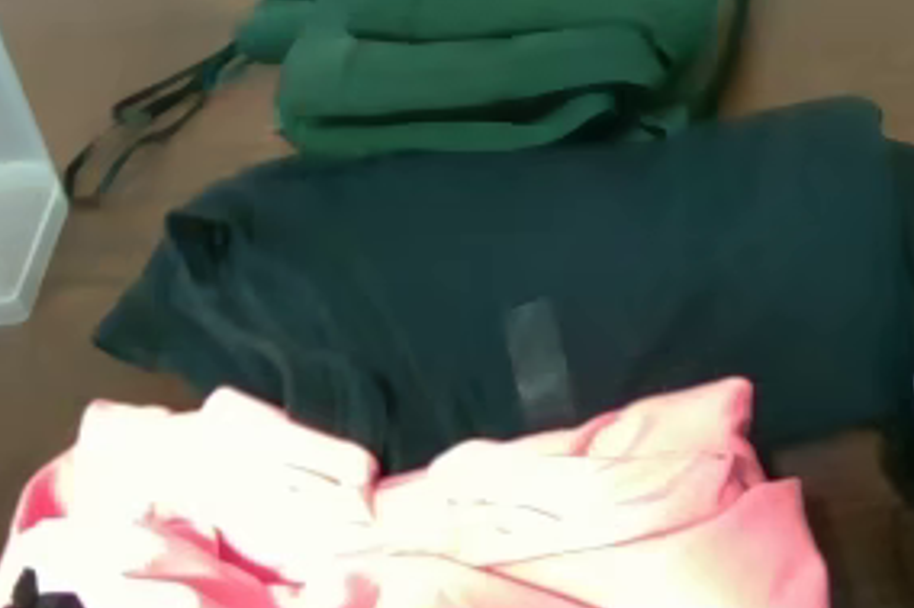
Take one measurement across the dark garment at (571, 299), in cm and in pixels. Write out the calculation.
Real size ≈ 21.7 cm
Edge pixels: (105, 350), (902, 263)
Apparent size = √((902 − 105)² + (350 − 263)²) = 802 px
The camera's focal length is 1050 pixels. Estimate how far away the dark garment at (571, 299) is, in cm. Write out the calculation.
Depth = focal length × real size / apparent size = 1050 × 21.7 / 802 = 28.4 cm
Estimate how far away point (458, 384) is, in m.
0.248
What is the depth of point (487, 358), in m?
0.251
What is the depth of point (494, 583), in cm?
21.2
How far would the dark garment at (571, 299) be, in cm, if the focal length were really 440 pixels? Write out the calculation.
Depth = focal length × real size / apparent size = 440 × 21.7 / 802 = 11.9 cm
